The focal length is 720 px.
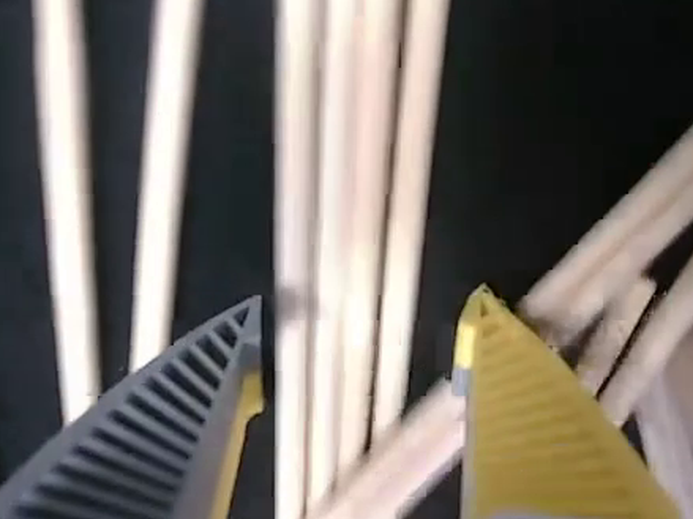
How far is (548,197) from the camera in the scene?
0.394 ft

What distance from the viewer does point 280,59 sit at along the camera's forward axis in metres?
0.108

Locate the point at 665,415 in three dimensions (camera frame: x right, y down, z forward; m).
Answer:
(0.057, 0.028, 0.135)

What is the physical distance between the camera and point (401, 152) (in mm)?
115

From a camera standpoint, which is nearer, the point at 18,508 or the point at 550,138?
the point at 18,508

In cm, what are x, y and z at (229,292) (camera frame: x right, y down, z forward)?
(-2.1, 0.6, 12.6)

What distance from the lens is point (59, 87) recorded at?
0.109 m

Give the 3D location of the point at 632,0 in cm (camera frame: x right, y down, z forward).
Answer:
(4.2, -3.8, 10.7)

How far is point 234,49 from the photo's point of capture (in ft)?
0.352

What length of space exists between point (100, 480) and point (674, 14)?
4.06 inches

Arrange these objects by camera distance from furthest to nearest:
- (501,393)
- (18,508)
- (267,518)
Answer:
(267,518)
(501,393)
(18,508)

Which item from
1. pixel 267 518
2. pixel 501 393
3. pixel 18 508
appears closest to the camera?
pixel 18 508

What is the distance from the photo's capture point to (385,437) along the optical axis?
140 mm

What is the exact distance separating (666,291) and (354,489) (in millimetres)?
69

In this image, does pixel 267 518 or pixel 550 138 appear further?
pixel 267 518

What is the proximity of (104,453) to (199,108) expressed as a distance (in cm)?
5.3

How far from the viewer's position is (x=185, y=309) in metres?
0.127

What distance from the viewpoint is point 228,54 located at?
0.108 meters

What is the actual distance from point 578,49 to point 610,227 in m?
0.031

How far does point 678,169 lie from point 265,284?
7.0cm

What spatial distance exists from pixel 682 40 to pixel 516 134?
27 mm

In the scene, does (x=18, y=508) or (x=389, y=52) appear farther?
(x=389, y=52)

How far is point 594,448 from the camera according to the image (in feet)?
0.317
